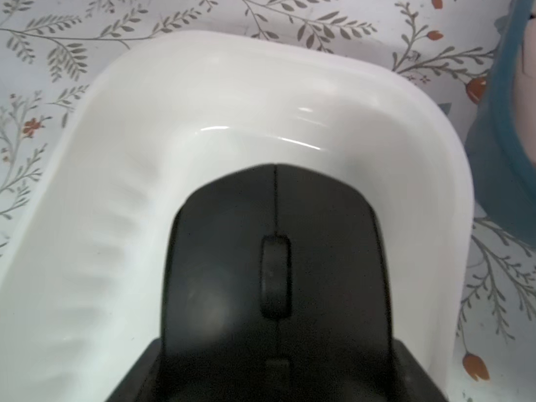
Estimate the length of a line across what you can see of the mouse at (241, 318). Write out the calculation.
Real size ~ 5.6 cm
Edges: (162, 318), (389, 318)
Size in the image = 389 - 162 = 227 px
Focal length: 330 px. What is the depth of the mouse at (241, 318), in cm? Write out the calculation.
Depth = focal length * real size / size in the image = 330 * 5.6 / 227 = 8.1 cm
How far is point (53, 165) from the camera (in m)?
0.14
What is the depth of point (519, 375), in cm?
15.0
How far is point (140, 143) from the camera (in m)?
0.18
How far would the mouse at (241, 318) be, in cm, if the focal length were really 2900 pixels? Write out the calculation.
Depth = focal length * real size / size in the image = 2900 * 5.6 / 227 = 71.5 cm
